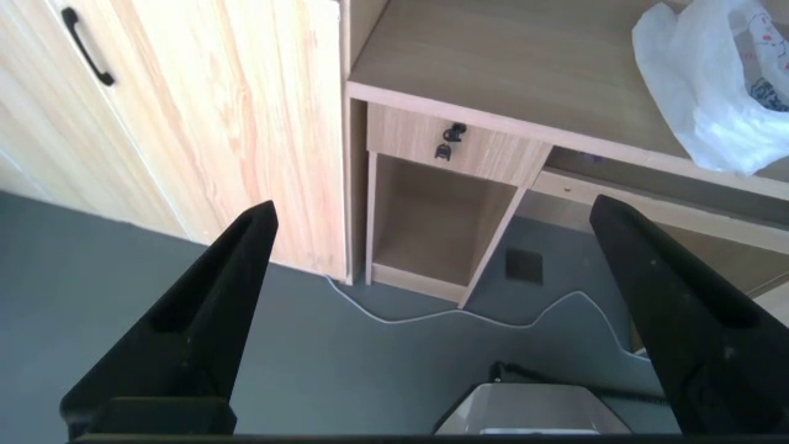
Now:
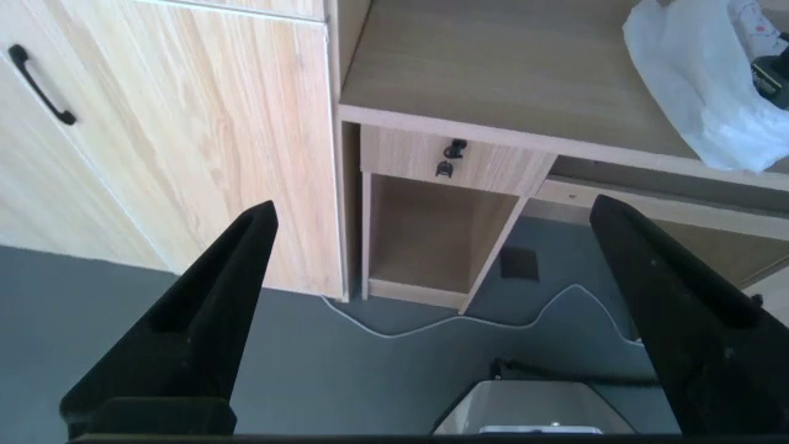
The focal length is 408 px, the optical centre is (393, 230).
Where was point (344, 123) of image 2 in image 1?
[353, 101]
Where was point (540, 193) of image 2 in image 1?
[537, 184]
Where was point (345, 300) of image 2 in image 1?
[349, 282]
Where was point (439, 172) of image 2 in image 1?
[438, 154]
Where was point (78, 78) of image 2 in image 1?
[119, 42]
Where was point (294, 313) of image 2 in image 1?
[298, 291]
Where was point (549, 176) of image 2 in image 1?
[545, 168]
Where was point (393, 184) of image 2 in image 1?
[404, 171]
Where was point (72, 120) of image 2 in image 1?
[110, 81]
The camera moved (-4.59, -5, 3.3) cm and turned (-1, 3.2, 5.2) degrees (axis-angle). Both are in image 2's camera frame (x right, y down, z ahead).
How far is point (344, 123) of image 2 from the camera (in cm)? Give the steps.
Same point in image 1: (353, 101)
Lens distortion: small
Corrected for the turn = (353, 101) rotated by (1, -3.2, -5.2) degrees = (318, 97)
Disparity in x = 318 - 344 = -26 px
Pixels from centre = 318 - 393 = -75 px
Depth = (focal length · move right - pixels from centre · move ahead) / disparity = (408 · (-4.59) - (-75) · 3.3) / (-26) = (-1872.72 - (-247.5)) / (-26) = -1625.22 / (-26) = 62.5 cm
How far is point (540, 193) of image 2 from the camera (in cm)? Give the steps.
Same point in image 1: (537, 184)
Lens distortion: small
Corrected for the turn = (537, 184) rotated by (1, -3.2, -5.2) degrees = (507, 166)
Disparity in x = 507 - 540 = -33 px
Pixels from centre = 507 - 393 = 114 px
Depth = (focal length · move right - pixels from centre · move ahead) / disparity = (408 · (-4.59) - 114 · 3.3) / (-33) = (-1872.72 - 376.2) / (-33) = -2248.92 / (-33) = 68.1 cm
